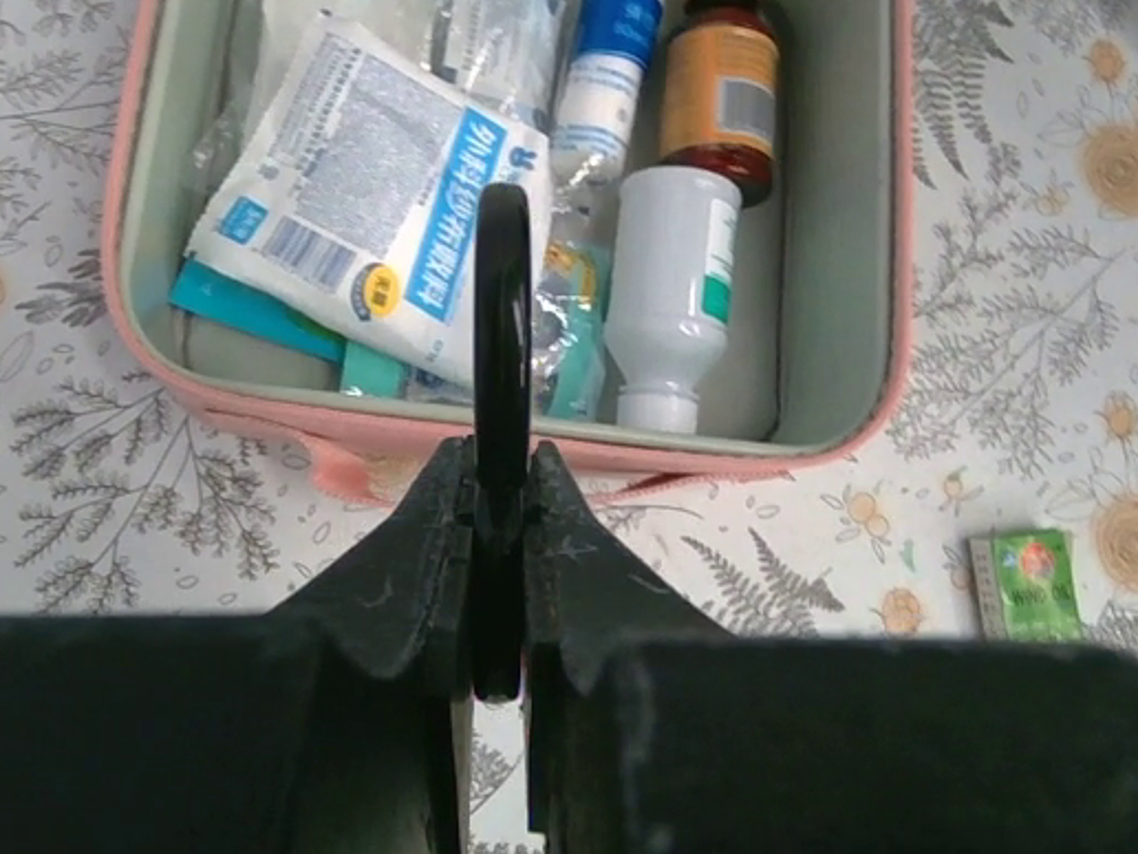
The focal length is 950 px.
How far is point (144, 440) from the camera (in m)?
0.345
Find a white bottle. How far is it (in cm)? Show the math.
Position in the image: (680, 204)
Opposite edges: (611, 293), (729, 304)
Size in the image = √((729 - 611)² + (304 - 293)²) = 119 px
True size ≈ 4.3 cm
Depth = focal length · true size / size in the image = 950 · 4.3 / 119 = 34.3 cm
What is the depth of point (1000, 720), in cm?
3.2
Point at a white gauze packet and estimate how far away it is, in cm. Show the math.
Position in the image: (334, 226)
Opposite edges: (323, 324), (453, 88)
Size in the image = √((453 - 323)² + (324 - 88)²) = 269 px
True size ≈ 9.2 cm
Depth = focal length · true size / size in the image = 950 · 9.2 / 269 = 32.5 cm
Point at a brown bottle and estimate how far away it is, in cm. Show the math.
Position in the image: (724, 54)
Opposite edges: (666, 73), (774, 77)
Size in the image = √((774 - 666)² + (77 - 73)²) = 108 px
True size ≈ 4.2 cm
Depth = focal length · true size / size in the image = 950 · 4.2 / 108 = 36.9 cm
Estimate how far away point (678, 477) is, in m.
0.359
